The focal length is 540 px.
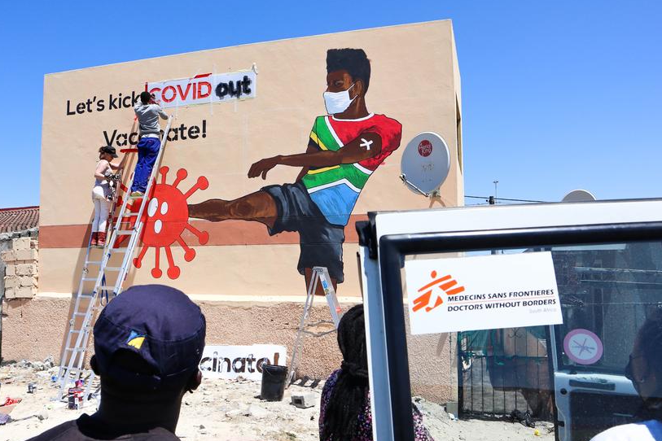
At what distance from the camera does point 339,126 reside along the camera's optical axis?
8070mm

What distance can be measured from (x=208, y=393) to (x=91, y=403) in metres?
1.66

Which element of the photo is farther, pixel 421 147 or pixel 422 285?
pixel 421 147

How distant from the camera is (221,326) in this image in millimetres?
8241

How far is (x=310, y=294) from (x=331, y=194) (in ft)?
5.04

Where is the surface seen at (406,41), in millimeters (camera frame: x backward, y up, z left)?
(-7900, 2603, -1098)

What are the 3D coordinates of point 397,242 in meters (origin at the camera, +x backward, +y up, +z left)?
(-1.46, -0.06, -0.18)

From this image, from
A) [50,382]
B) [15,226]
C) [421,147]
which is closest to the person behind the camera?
[421,147]

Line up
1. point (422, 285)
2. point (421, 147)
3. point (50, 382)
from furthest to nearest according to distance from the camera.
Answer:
point (50, 382) > point (421, 147) > point (422, 285)

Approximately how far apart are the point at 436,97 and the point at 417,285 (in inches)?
263

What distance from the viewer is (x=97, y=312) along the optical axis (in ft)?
28.7

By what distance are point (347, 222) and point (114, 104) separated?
4785 millimetres

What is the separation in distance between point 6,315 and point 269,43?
683 cm

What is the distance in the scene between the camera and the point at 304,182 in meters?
8.11

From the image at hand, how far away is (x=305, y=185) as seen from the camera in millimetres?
8107

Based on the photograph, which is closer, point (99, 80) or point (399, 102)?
point (399, 102)

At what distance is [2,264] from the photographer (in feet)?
34.6

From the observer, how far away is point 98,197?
8777mm

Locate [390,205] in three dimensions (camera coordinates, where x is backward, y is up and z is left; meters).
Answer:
(-7.76, 0.22, -0.85)

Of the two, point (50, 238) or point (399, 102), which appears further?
point (50, 238)

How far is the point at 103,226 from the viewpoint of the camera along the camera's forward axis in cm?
886

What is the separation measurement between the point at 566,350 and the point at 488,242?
37 centimetres

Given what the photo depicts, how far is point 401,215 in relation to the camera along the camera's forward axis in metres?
1.51
